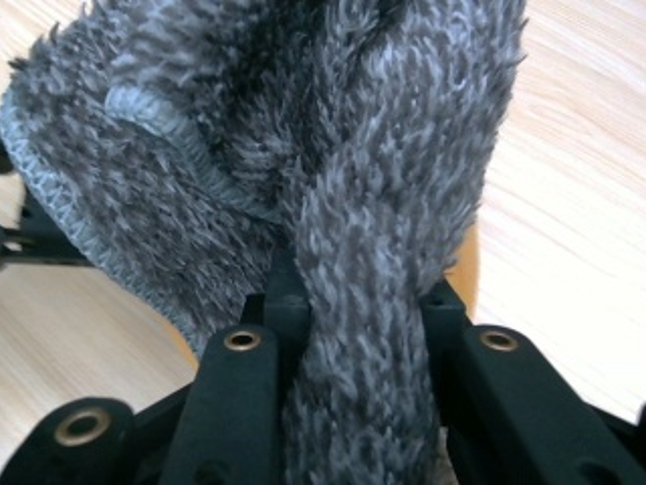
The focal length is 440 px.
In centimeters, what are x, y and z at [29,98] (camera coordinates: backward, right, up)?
(-8.9, -6.2, 3.0)

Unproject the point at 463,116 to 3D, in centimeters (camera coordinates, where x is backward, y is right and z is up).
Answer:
(-7.8, 2.5, 2.2)

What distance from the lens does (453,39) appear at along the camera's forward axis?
0.252 feet

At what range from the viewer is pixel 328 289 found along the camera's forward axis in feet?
0.25

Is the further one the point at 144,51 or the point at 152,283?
the point at 152,283

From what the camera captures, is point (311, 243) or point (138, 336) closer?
point (311, 243)

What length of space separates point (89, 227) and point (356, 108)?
6.3cm

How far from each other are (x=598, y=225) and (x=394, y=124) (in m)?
0.21

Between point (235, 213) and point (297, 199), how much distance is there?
0.02m

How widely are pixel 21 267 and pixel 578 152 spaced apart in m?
0.31

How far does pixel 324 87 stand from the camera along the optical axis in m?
0.09

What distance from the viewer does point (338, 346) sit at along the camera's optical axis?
0.07m

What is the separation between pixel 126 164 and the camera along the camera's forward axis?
92 millimetres

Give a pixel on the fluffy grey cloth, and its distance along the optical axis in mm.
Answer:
(285, 152), 92 mm

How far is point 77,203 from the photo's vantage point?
0.307 ft

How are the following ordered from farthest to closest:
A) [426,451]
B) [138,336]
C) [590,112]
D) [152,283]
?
[590,112], [138,336], [152,283], [426,451]

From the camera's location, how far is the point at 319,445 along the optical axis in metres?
0.07

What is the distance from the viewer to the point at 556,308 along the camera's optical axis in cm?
22.0
